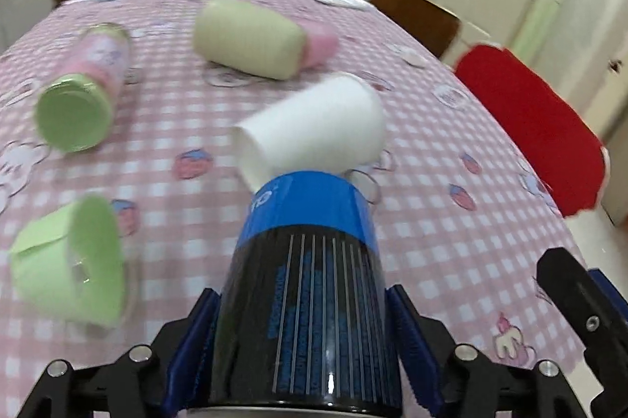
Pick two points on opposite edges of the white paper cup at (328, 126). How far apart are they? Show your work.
True size ≈ 10.7 cm
Edges: (234, 161), (382, 107)
Size in pixels = √((382 - 234)² + (161 - 107)²) = 158 px
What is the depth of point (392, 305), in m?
0.104
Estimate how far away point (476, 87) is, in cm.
59.8
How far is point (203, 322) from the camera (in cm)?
9.4
